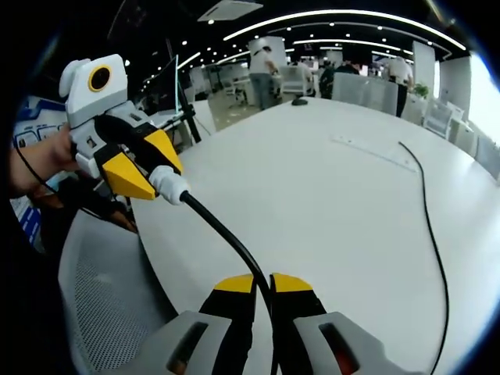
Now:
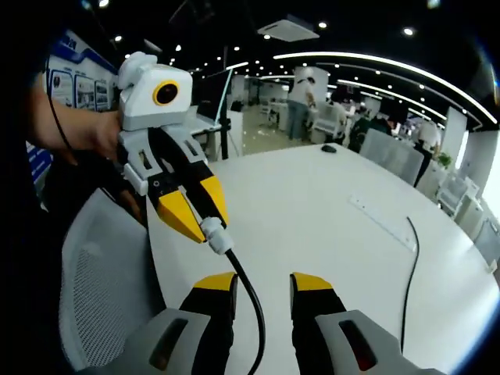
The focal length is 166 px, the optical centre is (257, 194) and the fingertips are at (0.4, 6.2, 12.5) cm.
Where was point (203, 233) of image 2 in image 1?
[152, 185]
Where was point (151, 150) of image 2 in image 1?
[97, 132]
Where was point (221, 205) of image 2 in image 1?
[170, 153]
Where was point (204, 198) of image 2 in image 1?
[150, 153]
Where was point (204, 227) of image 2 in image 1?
[152, 179]
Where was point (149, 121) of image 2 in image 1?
[92, 110]
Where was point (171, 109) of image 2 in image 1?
[109, 92]
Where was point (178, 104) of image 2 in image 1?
[115, 84]
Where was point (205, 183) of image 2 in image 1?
[149, 138]
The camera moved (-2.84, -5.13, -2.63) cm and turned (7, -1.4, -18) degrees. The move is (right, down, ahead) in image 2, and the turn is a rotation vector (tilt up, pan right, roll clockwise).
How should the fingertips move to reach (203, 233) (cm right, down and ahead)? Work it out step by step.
Same point in image 1: (152, 185)
Lens distortion: too large to triangulate
Depth by eye ~ 13.2 cm
Right of the camera ~ -4.6 cm
Down from the camera ~ 3.3 cm
Offset = (right, down, depth) - fingertips = (-4.6, 3.3, 13.2) - (0.4, 6.2, 12.5) = (-5.0, -2.9, 0.7) cm
Would the fingertips close on that exact spot? no
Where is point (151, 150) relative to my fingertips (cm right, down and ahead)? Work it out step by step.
Same point in image 1: (97, 132)
Lens distortion: too large to triangulate
Depth by eye ~ 13.8 cm
Right of the camera ~ -10.7 cm
Down from the camera ~ -4.4 cm
Offset = (right, down, depth) - fingertips = (-10.7, -4.4, 13.8) - (0.4, 6.2, 12.5) = (-11.1, -10.6, 1.3) cm
Would the fingertips close on that exact spot? no
